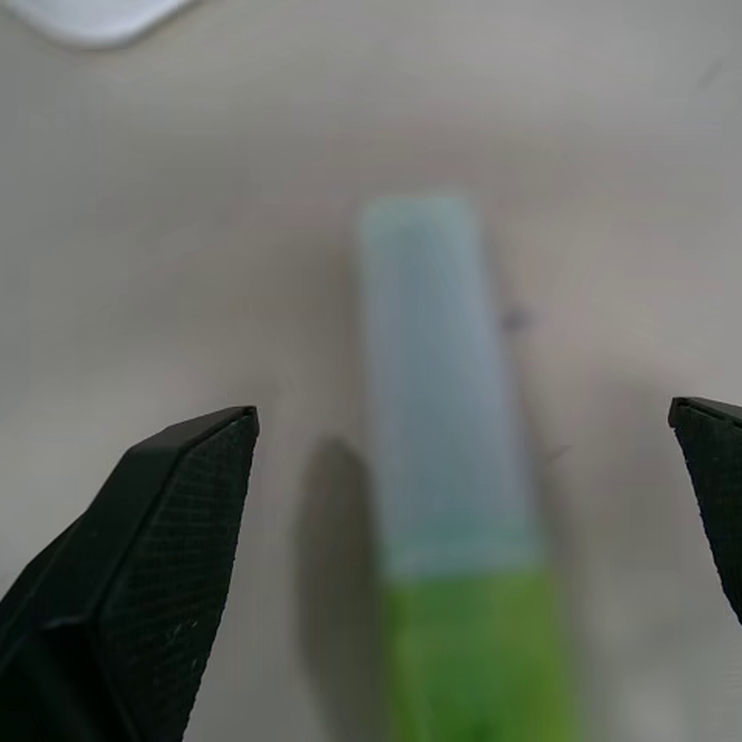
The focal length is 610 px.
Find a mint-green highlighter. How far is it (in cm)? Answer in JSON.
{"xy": [472, 603], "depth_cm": 8.6}
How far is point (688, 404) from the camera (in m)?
0.10
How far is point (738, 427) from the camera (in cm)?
8.2
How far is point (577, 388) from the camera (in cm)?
11.2
